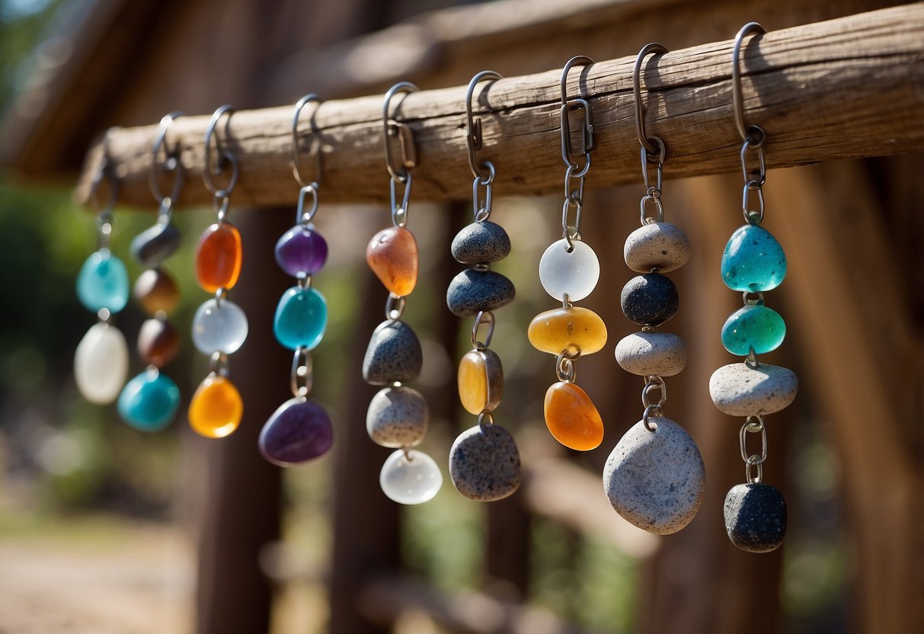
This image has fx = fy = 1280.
Measured along its longest side, the metal wire loop at (640, 107) is about 0.05 meters.
At full length, the pebble keychain at (753, 340) measures close to 0.17 meters.
The estimated width of the purple stone at (295, 433) is 0.03 meters.
In this image, the depth of the round flat pebble at (655, 477) is roughly 0.40 meters.
